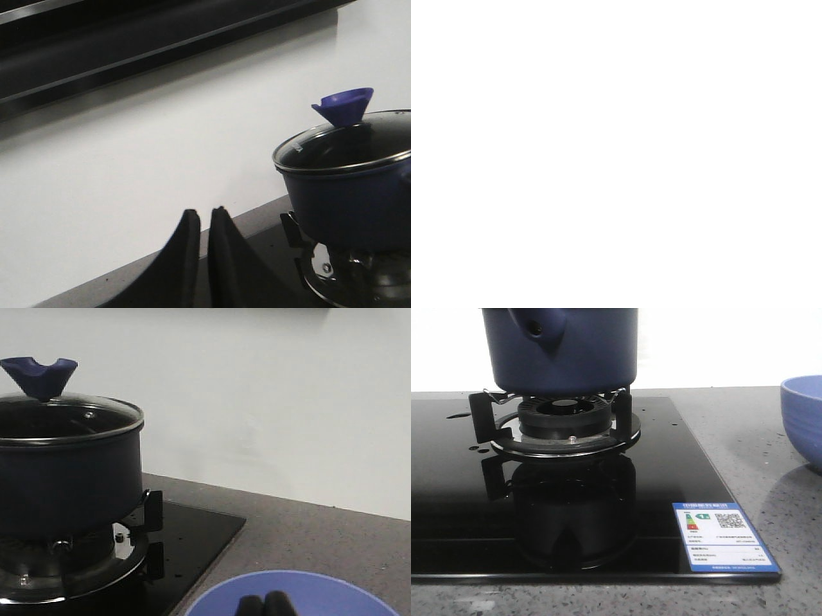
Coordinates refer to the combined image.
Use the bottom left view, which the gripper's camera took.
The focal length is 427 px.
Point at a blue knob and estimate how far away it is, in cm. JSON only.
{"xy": [37, 373], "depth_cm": 37.4}
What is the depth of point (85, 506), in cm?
36.9
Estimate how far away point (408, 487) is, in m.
0.60
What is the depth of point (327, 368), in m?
0.57
